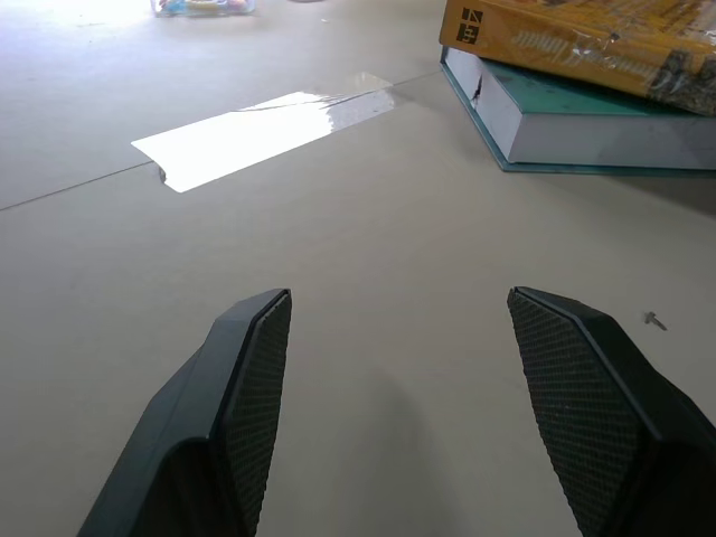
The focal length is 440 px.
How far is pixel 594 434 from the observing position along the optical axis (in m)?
0.069

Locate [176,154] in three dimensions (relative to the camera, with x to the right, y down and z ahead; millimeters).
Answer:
(-91, -58, 219)

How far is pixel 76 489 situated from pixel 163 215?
112mm

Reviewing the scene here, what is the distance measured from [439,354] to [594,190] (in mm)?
156

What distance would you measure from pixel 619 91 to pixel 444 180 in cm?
12.7

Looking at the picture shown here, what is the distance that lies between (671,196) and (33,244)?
1.012 feet

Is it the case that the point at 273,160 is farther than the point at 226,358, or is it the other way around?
the point at 273,160

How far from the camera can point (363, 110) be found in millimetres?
281

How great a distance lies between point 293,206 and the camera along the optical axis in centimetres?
19.7

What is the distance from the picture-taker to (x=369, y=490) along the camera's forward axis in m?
0.106

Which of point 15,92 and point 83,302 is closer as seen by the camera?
point 83,302

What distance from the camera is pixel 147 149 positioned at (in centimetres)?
22.1

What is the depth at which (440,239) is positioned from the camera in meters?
0.190

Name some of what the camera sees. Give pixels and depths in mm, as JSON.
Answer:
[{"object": "books", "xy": [582, 45], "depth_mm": 236}]

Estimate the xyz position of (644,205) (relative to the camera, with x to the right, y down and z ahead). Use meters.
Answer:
(0.153, -0.035, 0.233)

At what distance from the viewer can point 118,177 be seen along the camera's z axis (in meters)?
0.201

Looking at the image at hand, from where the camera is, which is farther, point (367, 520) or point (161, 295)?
point (161, 295)

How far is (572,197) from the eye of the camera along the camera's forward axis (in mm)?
230
